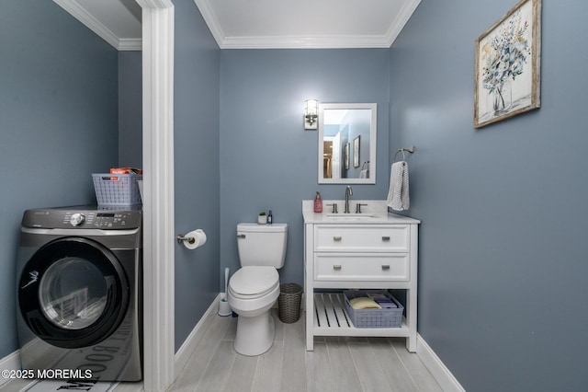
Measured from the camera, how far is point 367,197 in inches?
84.4

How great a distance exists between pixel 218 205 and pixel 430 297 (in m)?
1.78

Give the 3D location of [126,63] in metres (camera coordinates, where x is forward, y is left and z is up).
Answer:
(2.11, 1.53, 1.21)

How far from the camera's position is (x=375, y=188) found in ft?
7.02

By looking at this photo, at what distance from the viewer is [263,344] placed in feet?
5.03

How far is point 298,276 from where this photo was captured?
2158mm

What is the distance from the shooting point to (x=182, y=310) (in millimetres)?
1417

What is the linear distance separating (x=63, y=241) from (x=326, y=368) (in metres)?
1.61

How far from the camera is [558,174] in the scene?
0.71m

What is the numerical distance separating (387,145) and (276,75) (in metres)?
1.22

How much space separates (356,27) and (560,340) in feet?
7.46

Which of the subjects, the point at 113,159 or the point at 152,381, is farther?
the point at 113,159

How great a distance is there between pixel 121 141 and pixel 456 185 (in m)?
2.61

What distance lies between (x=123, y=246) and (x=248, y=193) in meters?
1.12

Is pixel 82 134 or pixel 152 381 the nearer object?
pixel 152 381

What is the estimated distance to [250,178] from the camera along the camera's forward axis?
216 centimetres

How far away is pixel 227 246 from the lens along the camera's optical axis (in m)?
2.16

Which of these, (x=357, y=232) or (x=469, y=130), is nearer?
(x=469, y=130)

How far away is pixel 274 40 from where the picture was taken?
2.08 metres

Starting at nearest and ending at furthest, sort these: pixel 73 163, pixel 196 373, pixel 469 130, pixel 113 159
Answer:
pixel 469 130 < pixel 196 373 < pixel 73 163 < pixel 113 159

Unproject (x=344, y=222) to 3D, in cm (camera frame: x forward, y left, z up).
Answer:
(154, -34, -18)

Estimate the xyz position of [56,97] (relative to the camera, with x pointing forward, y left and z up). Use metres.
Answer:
(1.56, 1.61, 0.67)

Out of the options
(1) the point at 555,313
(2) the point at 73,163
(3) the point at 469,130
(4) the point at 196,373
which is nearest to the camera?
(1) the point at 555,313
